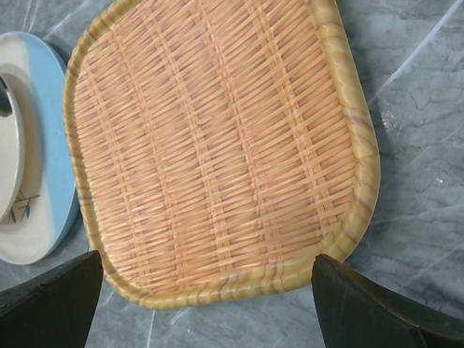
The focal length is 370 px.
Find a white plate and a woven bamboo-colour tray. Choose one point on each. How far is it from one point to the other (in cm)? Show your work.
White plate: pixel (45, 209), depth ~ 31.8 cm
Woven bamboo-colour tray: pixel (223, 147), depth ~ 21.1 cm
Gap across the image ~ 15.7 cm
Depth gap = 31.8 - 21.1 = 10.7 cm
Straight-line distance = sqrt(gap across the image**2 + depth gap**2) = sqrt(15.7**2 + 10.7**2) = 19.0 cm
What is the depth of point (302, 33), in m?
0.17
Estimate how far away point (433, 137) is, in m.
0.16
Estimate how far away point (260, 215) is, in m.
0.20
